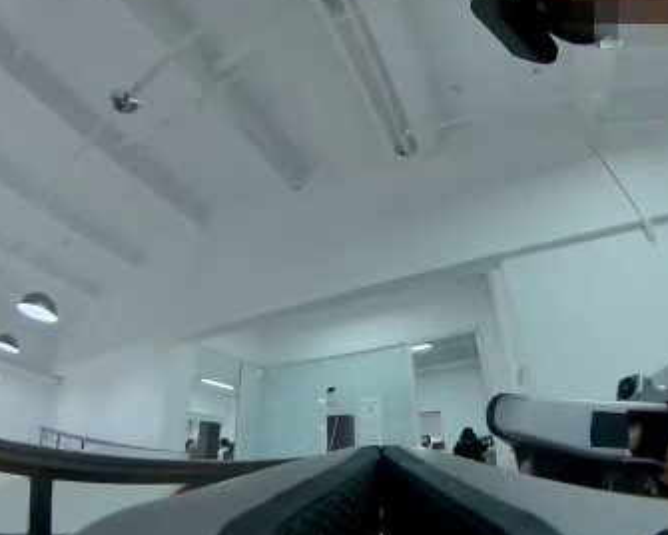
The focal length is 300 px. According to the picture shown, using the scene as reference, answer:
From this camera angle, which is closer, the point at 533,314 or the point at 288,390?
the point at 533,314

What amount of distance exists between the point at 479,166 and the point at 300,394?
405.1 cm

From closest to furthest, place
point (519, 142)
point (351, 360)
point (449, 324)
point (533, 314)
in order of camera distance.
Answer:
point (533, 314) < point (519, 142) < point (449, 324) < point (351, 360)

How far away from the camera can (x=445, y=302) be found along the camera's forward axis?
4.15 m

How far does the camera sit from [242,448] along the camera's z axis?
426.2 cm

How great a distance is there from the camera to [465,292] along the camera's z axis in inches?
160.52

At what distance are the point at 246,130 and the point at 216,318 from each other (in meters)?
1.98

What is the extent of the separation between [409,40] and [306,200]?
6.209 feet

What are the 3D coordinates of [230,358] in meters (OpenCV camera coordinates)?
(-1.688, 1.421, 4.659)

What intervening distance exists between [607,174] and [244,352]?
5278 mm

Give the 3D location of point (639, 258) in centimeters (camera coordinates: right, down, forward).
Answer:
(214.5, -13.1, 151.9)

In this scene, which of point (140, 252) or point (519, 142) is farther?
point (140, 252)

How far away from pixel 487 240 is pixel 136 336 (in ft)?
15.36

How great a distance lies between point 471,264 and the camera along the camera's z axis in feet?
7.11

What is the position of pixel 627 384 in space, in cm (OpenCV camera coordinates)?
(22.1, 8.5, 15.4)

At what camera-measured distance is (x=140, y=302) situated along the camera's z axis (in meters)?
4.37

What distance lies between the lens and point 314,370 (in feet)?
15.21

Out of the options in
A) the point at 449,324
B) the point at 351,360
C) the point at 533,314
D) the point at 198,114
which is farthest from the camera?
the point at 351,360

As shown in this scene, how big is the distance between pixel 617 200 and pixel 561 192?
45.3 centimetres

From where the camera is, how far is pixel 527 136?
2394mm

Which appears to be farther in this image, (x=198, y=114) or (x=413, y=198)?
(x=198, y=114)

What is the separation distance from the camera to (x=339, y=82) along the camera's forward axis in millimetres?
2615

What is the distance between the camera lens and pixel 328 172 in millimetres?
3437
